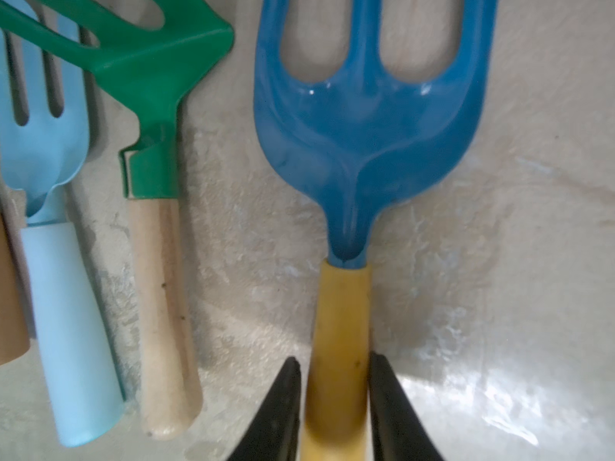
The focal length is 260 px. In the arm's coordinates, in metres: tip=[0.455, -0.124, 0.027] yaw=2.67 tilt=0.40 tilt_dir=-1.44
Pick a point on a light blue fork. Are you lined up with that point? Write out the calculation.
Light blue fork: pixel (51, 199)
Spot straight below the gripper: (337, 369)
Offset right in the image ≈ -0.131 m
Offset up in the image ≈ 0.058 m
Image right, in the arm's axes = (cos(yaw), sin(yaw)) = (cos(2.67), sin(2.67)) = (-0.891, 0.454)
Image up, in the arm's axes = (-sin(yaw), cos(yaw)) = (-0.454, -0.891)
Move = offset right · image right + offset up · image up = -0.131 · (-0.891, 0.454) + 0.058 · (-0.454, -0.891) = (0.090, -0.111) m
Goal = tip + move = (0.455, -0.124) + (0.090, -0.111) = (0.545, -0.235) m
Length of the move = √(0.090² + (-0.111)²) = 0.143 m
Lined up (within 0.02 m)? 0.143 ≥ 0.02, so no
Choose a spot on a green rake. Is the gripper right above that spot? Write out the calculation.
Green rake: pixel (150, 100)
Spot straight below the gripper: (337, 369)
Offset right in the image ≈ -0.072 m
Offset up in the image ≈ 0.093 m
Image right, in the arm's axes = (cos(yaw), sin(yaw)) = (cos(2.67), sin(2.67)) = (-0.891, 0.454)
Image up, in the arm's axes = (-sin(yaw), cos(yaw)) = (-0.454, -0.891)
Move = offset right · image right + offset up · image up = -0.072 · (-0.891, 0.454) + 0.093 · (-0.454, -0.891) = (0.022, -0.116) m
Goal = tip + move = (0.455, -0.124) + (0.022, -0.116) = (0.477, -0.240) m
Length of the move = √(0.022² + (-0.116)²) = 0.118 m
Lined up (within 0.02 m)? 0.118 ≥ 0.02, so no
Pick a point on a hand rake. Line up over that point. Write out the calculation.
Hand rake: pixel (346, 247)
Spot straight below the gripper: (337, 369)
Offset right in the image ≈ 0.004 m
Offset up in the image ≈ 0.045 m
Image right, in the arm's axes = (cos(yaw), sin(yaw)) = (cos(2.67), sin(2.67)) = (-0.891, 0.454)
Image up, in the arm's axes = (-sin(yaw), cos(yaw)) = (-0.454, -0.891)
Move = offset right · image right + offset up · image up = 0.004 · (-0.891, 0.454) + 0.045 · (-0.454, -0.891) = (-0.024, -0.038) m
Goal = tip + move = (0.455, -0.124) + (-0.024, -0.038) = (0.431, -0.162) m
Length of the move = √((-0.024)² + (-0.038)²) = 0.045 m
Already lined up (within 0.02 m)? 0.045 ≥ 0.02, so no
